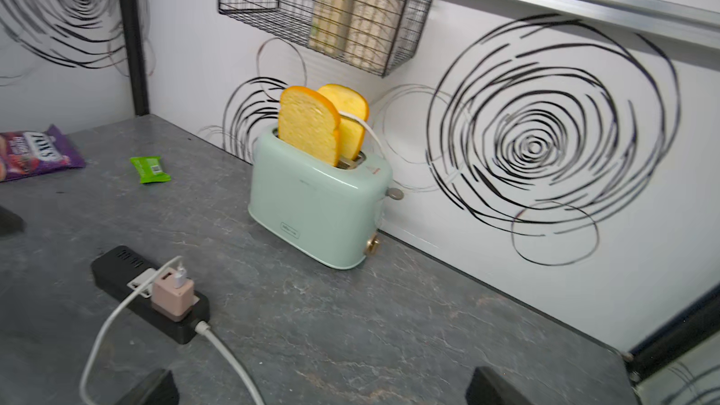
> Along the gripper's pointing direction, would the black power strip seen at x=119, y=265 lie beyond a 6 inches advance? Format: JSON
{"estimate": true}
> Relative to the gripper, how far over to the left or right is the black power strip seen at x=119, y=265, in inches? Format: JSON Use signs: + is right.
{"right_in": -10.6}
